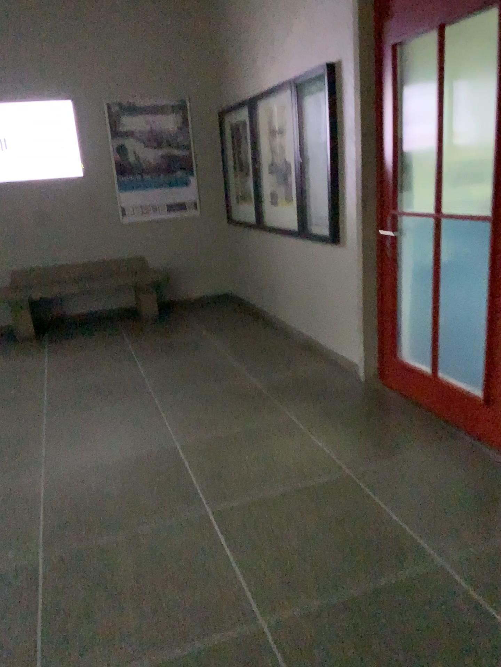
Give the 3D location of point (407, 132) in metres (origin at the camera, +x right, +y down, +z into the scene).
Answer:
(0.85, -1.05, 3.00)

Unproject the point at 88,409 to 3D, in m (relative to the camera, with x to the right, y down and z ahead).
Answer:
(-1.06, 0.55, 3.64)

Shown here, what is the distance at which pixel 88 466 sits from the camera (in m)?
2.88

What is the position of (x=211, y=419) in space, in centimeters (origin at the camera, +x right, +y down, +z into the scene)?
(-23, 56, 333)

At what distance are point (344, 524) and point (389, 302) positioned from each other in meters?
1.57

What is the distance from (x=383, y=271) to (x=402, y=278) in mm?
159

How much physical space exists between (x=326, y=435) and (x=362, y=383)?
2.55 ft

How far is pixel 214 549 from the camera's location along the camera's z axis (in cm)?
217

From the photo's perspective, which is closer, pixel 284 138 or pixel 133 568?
pixel 133 568

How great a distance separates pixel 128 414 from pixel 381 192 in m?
2.06

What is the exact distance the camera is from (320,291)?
4164 millimetres

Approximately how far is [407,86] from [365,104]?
0.41 m

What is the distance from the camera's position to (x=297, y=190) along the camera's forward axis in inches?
165

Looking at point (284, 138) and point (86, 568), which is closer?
point (86, 568)

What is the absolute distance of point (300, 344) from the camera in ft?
15.2

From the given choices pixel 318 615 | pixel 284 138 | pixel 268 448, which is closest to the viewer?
pixel 318 615

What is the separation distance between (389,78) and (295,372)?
2.01 metres

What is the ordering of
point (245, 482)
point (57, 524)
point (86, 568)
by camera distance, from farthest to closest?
1. point (245, 482)
2. point (57, 524)
3. point (86, 568)

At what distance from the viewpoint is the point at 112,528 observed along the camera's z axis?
235 cm

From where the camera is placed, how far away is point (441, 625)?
5.65ft

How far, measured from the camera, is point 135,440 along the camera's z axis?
3.13 meters

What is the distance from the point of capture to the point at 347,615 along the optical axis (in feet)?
5.89

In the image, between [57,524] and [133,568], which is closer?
[133,568]
